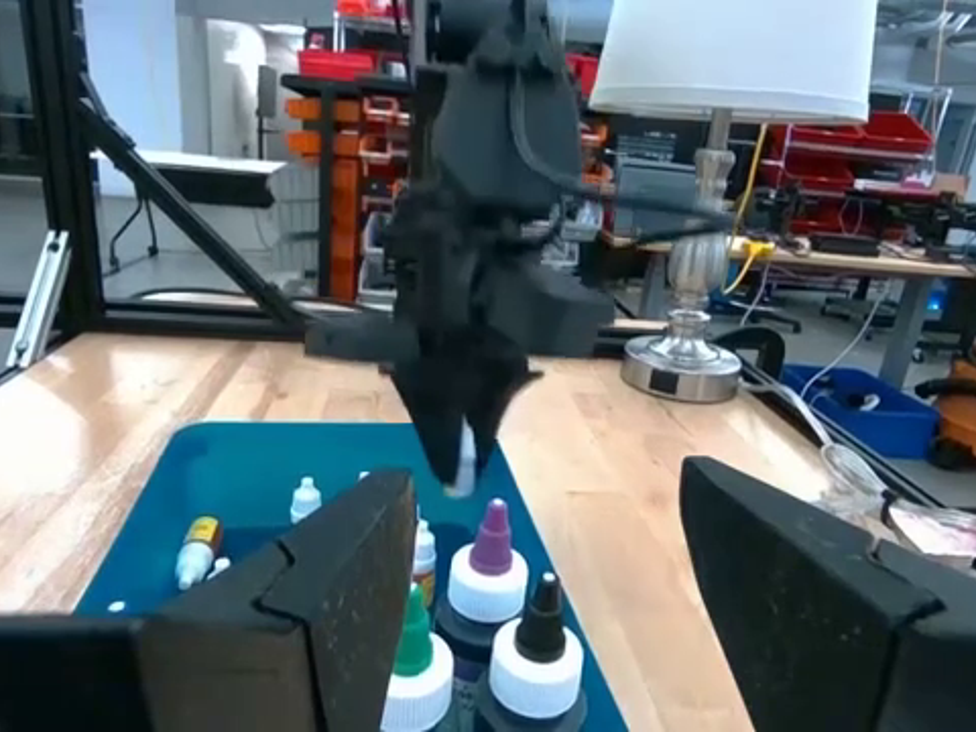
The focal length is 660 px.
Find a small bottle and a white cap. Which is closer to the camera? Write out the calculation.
Small bottle: at (196, 556), depth ≈ 34.9 cm
White cap: at (535, 688), depth ≈ 18.9 cm
Compare the depths: 18.9 < 34.9
Answer: white cap
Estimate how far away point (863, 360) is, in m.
3.232
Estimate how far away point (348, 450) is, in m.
0.400
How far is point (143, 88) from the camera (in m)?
4.308
